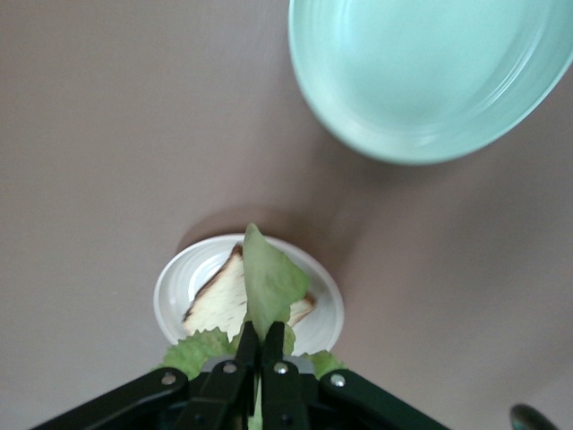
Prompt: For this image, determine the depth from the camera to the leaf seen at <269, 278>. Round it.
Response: around 0.16 m

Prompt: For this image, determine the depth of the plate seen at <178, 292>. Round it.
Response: around 0.38 m

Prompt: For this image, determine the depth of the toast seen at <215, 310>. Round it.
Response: around 0.38 m

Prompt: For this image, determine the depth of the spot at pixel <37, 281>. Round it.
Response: around 0.40 m

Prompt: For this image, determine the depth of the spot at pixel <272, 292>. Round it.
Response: around 0.16 m

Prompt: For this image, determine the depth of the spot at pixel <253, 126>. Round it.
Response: around 0.30 m

